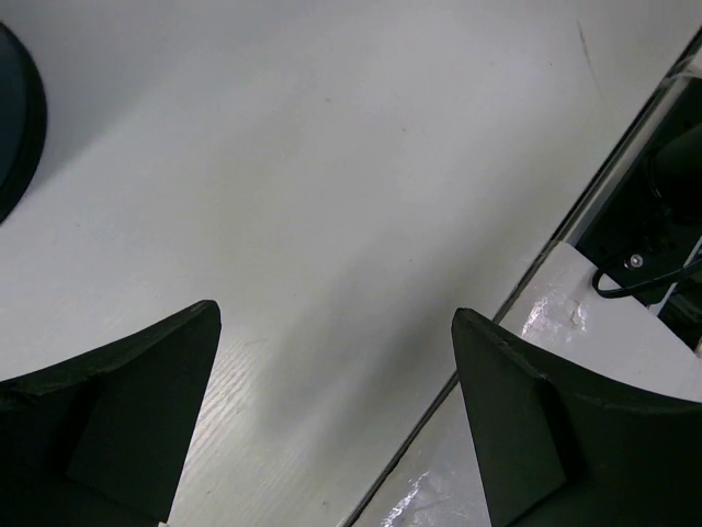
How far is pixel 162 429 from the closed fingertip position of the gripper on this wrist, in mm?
63

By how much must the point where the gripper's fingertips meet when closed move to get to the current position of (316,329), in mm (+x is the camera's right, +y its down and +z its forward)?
(-17, 25, 136)

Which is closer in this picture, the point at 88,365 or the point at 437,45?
the point at 88,365

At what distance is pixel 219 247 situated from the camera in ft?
0.957

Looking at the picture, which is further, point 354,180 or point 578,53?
point 578,53

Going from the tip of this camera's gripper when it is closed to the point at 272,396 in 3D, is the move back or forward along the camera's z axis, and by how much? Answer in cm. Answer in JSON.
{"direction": "forward", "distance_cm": 12.4}

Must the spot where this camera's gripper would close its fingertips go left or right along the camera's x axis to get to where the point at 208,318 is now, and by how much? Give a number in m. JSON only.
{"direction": "left", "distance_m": 0.041}

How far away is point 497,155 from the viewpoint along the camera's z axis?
1.087 ft

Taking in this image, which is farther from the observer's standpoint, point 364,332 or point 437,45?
point 437,45

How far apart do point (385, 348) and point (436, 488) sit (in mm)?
92

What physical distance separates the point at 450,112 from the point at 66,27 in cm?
29.6

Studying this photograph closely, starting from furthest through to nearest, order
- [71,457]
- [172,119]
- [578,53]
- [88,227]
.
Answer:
[578,53] > [172,119] > [88,227] > [71,457]

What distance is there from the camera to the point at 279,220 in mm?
301

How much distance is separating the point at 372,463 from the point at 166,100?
290 millimetres

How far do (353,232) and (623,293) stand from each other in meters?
0.198

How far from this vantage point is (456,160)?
1.071 ft

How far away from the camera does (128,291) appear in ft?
0.914

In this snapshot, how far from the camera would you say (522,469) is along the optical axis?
0.294ft

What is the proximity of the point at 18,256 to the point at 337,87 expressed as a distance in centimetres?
25.0

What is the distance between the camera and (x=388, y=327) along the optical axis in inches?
11.48

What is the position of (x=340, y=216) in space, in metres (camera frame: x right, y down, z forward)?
(-0.007, -0.036, 0.306)

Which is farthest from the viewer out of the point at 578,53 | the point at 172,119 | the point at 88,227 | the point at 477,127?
the point at 578,53

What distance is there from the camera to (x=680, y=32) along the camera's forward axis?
381 mm

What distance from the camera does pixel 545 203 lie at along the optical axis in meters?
0.326

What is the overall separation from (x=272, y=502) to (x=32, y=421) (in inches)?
9.00

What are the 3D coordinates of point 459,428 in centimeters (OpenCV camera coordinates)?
(7.0, 10.4, 27.8)

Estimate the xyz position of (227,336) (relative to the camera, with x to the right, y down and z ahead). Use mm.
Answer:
(-80, 45, 279)
